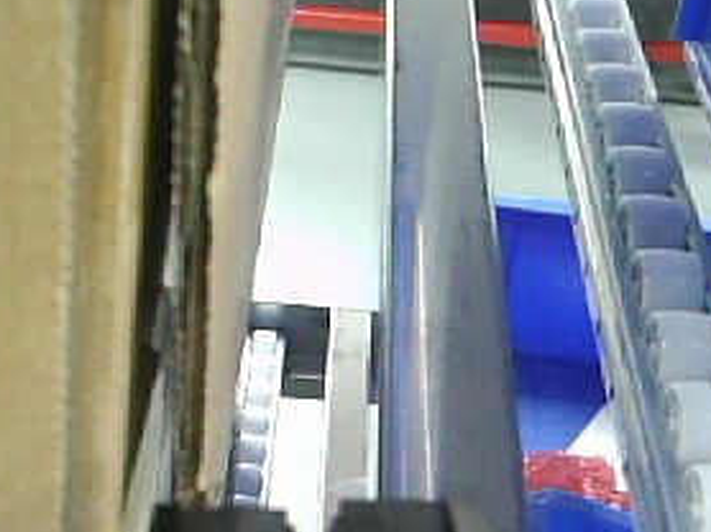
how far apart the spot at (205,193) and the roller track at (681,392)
34.2 centimeters

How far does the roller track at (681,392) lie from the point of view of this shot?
44.2 centimeters

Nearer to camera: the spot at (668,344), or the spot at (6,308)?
The spot at (6,308)

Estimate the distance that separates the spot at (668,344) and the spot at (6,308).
36.3 centimeters

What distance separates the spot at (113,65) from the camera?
11.3 centimeters

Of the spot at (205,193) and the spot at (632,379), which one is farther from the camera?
The spot at (632,379)

